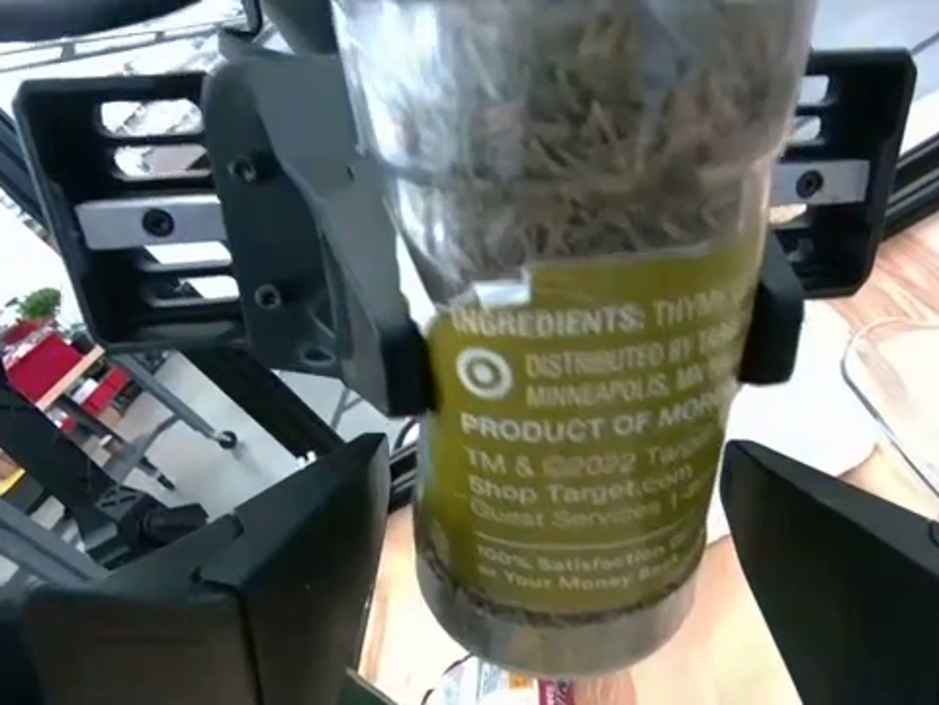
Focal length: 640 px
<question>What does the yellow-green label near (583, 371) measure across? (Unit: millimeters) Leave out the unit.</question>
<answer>33</answer>
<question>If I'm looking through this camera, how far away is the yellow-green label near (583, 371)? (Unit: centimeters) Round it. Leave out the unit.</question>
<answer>6</answer>
